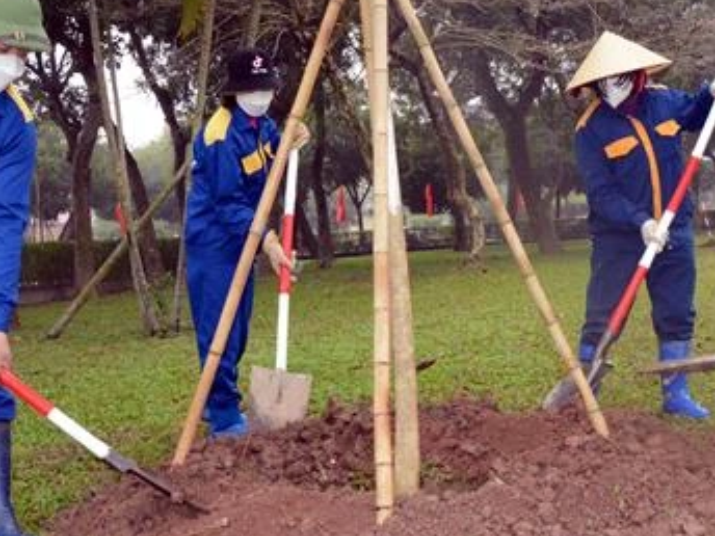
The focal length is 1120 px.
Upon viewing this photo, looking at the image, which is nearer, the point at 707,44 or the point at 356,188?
the point at 707,44

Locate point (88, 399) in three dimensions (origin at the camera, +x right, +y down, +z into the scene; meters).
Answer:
(-1.71, 0.84, 7.36)

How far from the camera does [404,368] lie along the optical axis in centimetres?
371

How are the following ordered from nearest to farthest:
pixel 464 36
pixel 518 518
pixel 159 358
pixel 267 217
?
1. pixel 518 518
2. pixel 267 217
3. pixel 159 358
4. pixel 464 36

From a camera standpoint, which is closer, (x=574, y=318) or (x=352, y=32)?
(x=574, y=318)

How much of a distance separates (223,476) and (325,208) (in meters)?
19.1

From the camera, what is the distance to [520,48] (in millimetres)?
15466

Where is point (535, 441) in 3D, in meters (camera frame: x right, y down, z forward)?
(0.72, 0.70, 4.52)

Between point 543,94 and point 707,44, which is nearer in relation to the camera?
point 707,44

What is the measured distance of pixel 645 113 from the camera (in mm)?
5220

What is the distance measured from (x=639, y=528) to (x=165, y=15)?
13.2 metres

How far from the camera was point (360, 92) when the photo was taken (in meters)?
19.1

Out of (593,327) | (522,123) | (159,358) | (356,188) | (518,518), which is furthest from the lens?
(356,188)

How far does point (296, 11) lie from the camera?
45.3ft

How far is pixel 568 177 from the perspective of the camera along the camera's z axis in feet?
133

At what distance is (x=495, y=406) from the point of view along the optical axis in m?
5.44

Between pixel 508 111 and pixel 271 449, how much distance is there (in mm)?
18781

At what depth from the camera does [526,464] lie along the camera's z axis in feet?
12.7

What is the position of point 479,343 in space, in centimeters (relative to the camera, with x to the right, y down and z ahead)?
(96, 59, 875)

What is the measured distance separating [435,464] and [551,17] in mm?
14165

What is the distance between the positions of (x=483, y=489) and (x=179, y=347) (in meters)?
6.70

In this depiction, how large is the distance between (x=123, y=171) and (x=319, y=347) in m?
2.76

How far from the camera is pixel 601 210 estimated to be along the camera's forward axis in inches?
207
